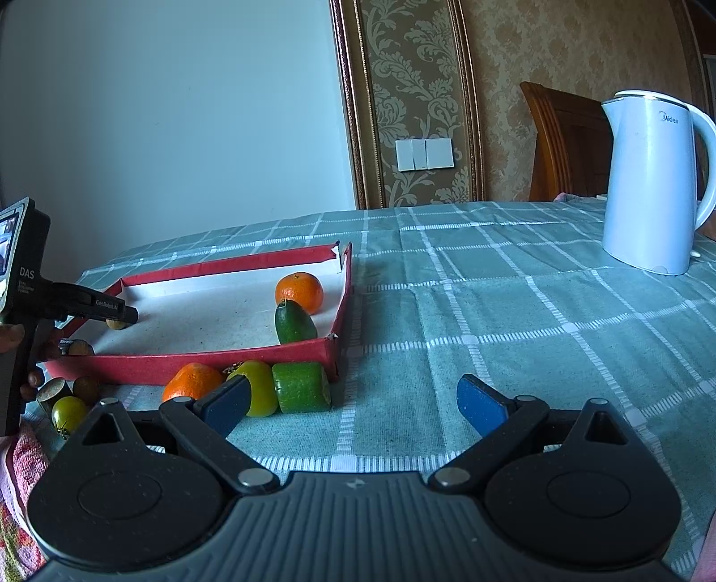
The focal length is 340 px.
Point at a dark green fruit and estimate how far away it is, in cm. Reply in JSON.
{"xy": [294, 324], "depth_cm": 25.2}
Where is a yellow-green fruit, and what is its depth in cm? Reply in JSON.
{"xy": [264, 403], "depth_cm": 19.1}
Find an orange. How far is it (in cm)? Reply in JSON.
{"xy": [302, 288], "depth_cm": 29.5}
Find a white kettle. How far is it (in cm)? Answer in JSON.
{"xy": [635, 197], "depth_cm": 29.7}
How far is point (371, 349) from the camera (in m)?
0.25
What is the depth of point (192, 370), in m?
0.19
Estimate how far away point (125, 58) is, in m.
0.63
